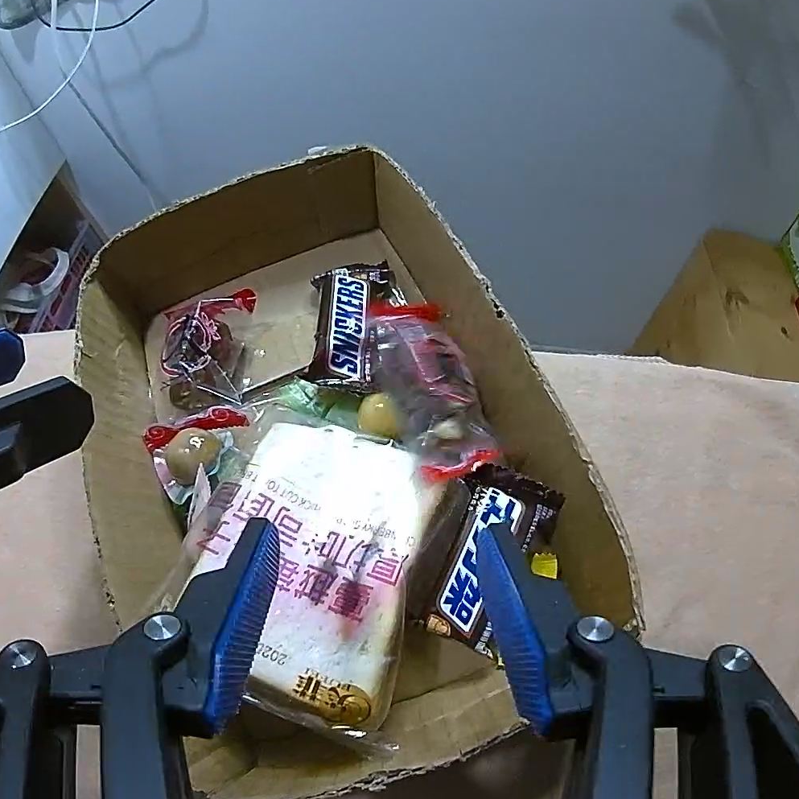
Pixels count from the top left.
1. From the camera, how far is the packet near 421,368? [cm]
Roughly 20.4cm
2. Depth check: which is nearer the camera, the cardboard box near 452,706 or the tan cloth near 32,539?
The cardboard box
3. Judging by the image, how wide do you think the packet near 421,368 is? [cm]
Roughly 3.4cm
